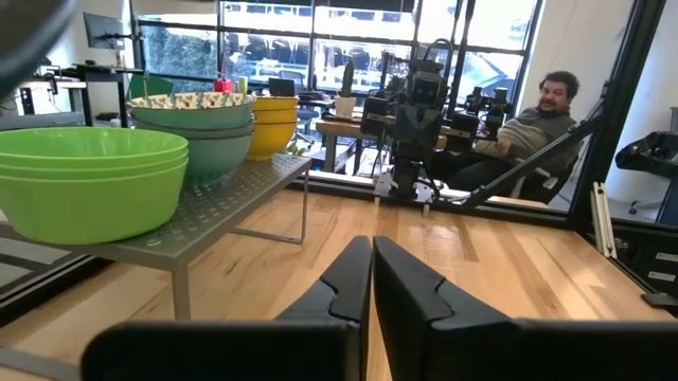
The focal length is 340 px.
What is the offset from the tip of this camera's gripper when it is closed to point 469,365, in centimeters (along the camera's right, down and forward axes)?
(0.7, 0.3, -6.5)

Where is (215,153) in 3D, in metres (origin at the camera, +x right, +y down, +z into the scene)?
(-0.116, -0.037, 0.316)

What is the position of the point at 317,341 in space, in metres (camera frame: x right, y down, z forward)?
(-0.002, 0.015, 0.035)

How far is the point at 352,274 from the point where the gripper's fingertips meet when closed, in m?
0.033

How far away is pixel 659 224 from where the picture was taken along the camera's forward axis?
70.7cm

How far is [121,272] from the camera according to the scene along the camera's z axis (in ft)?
1.379

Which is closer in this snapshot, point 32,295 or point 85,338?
point 85,338

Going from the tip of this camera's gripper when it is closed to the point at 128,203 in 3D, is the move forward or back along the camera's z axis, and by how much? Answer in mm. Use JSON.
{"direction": "forward", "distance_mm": 102}

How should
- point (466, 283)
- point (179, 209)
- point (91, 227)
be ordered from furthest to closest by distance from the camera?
point (466, 283) > point (179, 209) > point (91, 227)

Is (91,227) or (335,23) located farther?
(335,23)

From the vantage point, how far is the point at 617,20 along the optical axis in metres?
3.183

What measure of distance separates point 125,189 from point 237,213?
98 millimetres

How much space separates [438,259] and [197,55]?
171.35 inches

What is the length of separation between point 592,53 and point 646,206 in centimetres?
152.6

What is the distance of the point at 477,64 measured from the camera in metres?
3.514

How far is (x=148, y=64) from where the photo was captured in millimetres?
4183

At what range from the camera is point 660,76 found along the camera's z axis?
277.9cm

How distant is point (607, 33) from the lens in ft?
10.561

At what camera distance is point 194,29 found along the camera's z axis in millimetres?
3991

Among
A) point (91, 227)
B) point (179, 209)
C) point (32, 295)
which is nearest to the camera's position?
point (91, 227)

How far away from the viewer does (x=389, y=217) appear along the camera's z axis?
26.82 inches

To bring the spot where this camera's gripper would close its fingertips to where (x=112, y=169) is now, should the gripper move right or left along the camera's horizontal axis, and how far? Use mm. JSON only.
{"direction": "left", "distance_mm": 143}

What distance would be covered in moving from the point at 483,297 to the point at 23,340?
49.0cm

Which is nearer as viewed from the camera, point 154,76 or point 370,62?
point 370,62

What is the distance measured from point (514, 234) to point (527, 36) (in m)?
3.516

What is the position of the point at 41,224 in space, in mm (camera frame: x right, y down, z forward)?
(-177, 18, 201)

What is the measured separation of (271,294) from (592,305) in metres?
0.417
